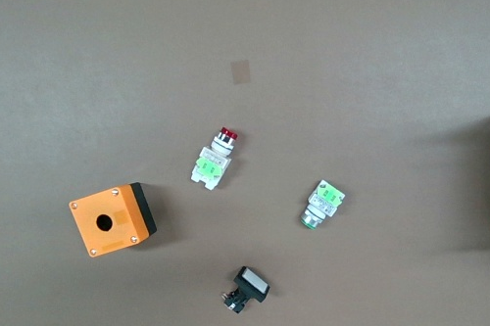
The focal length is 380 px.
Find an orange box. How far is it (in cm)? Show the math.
Pixel: (115, 220)
Edge pixels: (80, 231), (148, 207)
Apparent size = sqrt((148 - 80)^2 + (231 - 207)^2) = 72 px
True size: about 9.0 cm
Distance from the camera = focal length * true size / apparent size = 380 * 9.0 / 72 = 47.5 cm
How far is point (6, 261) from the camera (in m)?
0.56
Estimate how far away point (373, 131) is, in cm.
51.5
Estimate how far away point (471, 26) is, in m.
0.49
